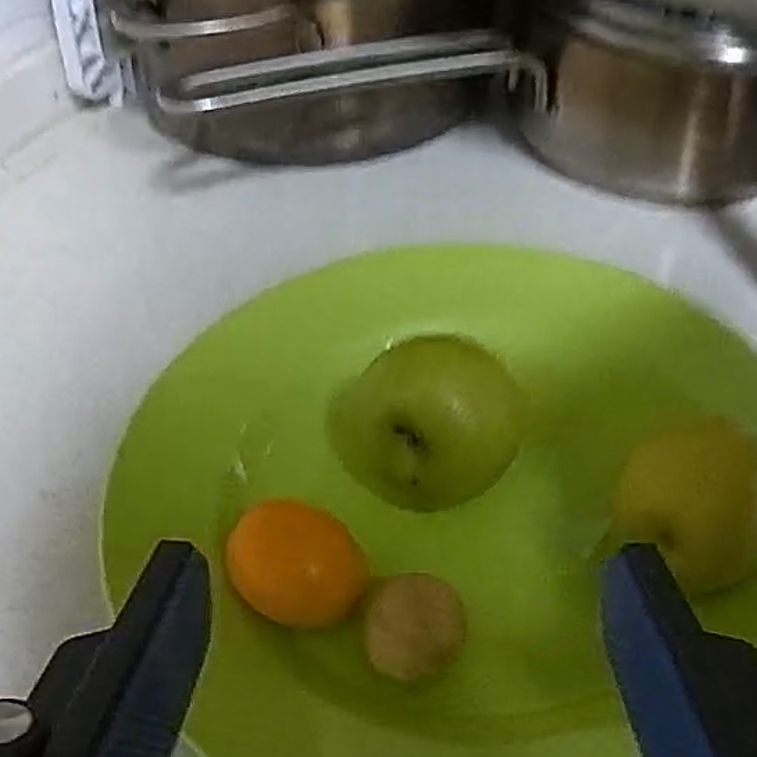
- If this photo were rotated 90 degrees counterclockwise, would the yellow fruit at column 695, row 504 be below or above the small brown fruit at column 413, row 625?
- above
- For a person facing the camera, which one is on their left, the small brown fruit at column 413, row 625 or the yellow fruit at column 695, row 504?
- the yellow fruit
